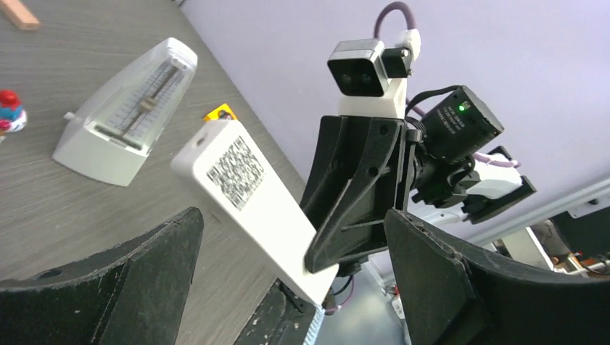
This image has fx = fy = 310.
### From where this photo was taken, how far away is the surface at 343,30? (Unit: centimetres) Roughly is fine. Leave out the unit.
78

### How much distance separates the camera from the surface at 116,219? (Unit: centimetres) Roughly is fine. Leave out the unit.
40

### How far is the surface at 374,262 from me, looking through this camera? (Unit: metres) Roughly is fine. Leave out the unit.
0.93

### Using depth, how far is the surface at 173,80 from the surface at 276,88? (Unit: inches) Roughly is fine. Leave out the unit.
21

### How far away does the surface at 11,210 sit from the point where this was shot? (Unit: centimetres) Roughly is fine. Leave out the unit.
32

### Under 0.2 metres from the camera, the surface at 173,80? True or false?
false

